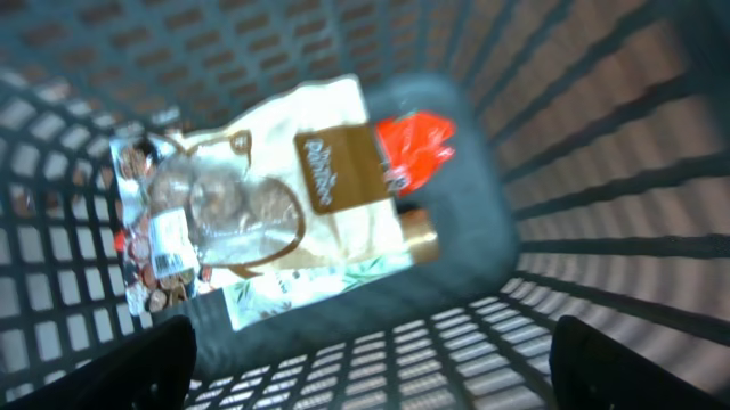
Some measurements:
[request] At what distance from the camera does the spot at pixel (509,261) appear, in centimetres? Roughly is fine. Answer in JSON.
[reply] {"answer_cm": 35}
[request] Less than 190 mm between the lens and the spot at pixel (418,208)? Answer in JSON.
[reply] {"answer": false}
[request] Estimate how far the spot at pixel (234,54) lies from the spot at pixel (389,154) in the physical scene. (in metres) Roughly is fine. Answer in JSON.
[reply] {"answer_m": 0.14}
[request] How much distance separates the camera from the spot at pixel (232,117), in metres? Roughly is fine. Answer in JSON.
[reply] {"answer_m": 0.33}
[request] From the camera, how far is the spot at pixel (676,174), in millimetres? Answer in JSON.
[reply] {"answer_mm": 168}
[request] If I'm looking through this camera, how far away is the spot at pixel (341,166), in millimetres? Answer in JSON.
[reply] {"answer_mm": 306}
